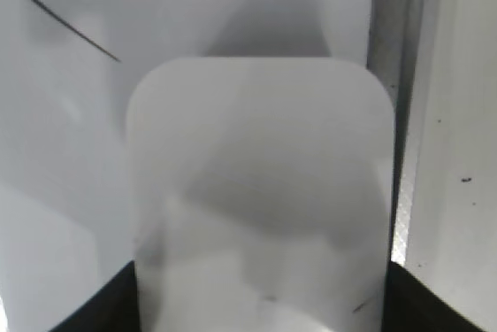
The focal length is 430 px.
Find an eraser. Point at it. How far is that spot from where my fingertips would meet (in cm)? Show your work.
Where the fingertips would meet: pixel (262, 287), depth ≈ 12.1 cm
Eraser: pixel (260, 177), depth ≈ 10.0 cm
Ahead = object depth - fingertip depth = 10.0 - 12.1 = -2.1 cm
Right of the fingertips ≈ 0.0 cm
Down from the fingertips ≈ -3.0 cm
Total distance = √(ahead² + right² + down²) = √((-2.1)² + 0.0² + (-3.0)²) = 3.7 cm
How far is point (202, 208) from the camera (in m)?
0.10
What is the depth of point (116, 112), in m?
0.13
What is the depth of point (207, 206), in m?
0.10
